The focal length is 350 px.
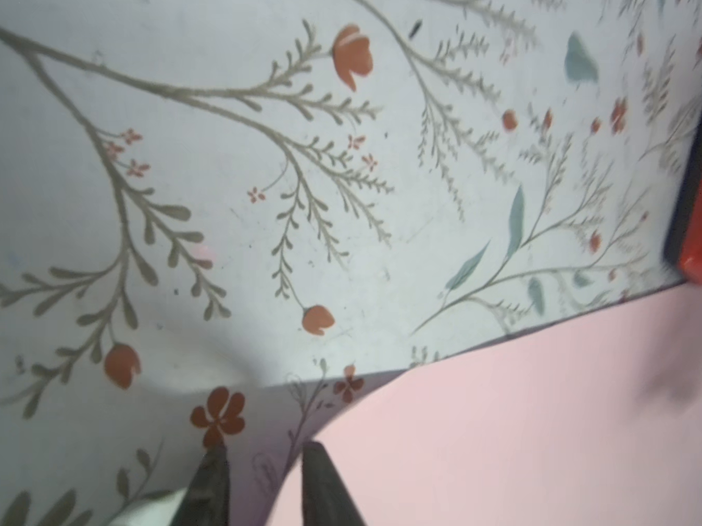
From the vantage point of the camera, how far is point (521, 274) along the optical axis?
16.5 centimetres

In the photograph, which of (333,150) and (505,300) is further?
(505,300)

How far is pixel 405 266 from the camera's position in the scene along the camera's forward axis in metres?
0.12

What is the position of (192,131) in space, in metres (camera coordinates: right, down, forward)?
(-0.037, -0.029, 0.076)

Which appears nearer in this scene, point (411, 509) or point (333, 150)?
point (333, 150)

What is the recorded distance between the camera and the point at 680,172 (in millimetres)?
242

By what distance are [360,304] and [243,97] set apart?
0.07 m

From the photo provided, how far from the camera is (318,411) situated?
0.11 m

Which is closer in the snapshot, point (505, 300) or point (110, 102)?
point (110, 102)

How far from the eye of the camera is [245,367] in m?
0.09

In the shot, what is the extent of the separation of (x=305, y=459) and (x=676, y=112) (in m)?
0.26

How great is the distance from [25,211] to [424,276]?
0.376ft

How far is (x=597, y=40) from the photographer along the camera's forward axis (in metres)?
0.17

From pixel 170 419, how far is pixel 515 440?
15.8 cm

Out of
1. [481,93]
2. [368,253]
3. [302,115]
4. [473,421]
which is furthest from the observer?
[473,421]

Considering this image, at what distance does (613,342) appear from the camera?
22.2 centimetres

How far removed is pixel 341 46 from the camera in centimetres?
9.7

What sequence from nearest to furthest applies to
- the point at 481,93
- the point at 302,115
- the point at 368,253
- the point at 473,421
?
the point at 302,115 → the point at 368,253 → the point at 481,93 → the point at 473,421

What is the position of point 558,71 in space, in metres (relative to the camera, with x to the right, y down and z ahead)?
(0.079, -0.072, 0.160)

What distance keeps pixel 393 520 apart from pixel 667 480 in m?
0.26

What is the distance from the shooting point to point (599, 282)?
0.674 ft

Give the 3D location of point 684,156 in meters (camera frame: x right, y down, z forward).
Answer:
(0.180, -0.056, 0.241)

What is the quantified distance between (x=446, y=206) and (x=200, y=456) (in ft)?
0.35
